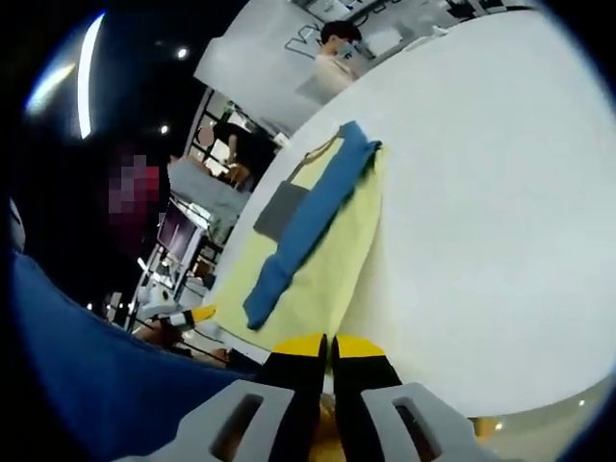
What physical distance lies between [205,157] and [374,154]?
5075mm

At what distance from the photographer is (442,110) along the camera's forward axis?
187 millimetres

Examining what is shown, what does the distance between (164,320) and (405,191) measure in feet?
1.533

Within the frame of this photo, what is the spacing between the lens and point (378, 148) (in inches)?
9.15

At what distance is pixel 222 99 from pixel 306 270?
168.81 inches

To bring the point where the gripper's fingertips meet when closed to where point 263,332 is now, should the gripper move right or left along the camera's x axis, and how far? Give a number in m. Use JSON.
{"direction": "left", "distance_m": 0.081}

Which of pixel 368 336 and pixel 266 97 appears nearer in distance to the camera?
pixel 368 336

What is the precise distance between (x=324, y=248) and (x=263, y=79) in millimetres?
2960

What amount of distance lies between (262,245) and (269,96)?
2.777 metres

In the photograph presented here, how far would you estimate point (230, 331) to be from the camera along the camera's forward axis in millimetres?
296

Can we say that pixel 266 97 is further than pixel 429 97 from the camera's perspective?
Yes

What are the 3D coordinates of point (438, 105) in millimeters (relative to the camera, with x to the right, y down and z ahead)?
(163, -185, 198)

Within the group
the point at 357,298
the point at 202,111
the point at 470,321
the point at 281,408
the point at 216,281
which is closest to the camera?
the point at 281,408

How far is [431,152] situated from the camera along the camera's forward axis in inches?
6.76

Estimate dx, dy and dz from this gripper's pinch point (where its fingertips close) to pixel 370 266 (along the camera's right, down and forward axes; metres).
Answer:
(0.031, -0.034, 0.037)

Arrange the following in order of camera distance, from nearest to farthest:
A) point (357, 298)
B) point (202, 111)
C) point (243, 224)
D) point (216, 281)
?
point (357, 298)
point (216, 281)
point (243, 224)
point (202, 111)

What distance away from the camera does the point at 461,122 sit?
0.152 m

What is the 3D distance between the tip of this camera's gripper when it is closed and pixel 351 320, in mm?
24

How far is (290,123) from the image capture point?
2520mm

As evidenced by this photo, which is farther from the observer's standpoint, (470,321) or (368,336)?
(368,336)

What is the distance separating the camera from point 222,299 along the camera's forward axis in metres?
0.369

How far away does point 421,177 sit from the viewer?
0.169 m

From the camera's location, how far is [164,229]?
0.899 meters

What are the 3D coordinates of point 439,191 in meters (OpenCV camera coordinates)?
(0.099, -0.041, 0.144)

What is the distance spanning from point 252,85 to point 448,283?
3.106 metres

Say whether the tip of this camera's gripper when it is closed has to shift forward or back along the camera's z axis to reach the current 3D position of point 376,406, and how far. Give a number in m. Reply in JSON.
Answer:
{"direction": "back", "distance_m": 0.082}

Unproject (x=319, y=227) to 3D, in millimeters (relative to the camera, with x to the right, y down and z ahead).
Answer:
(0, -15, 242)
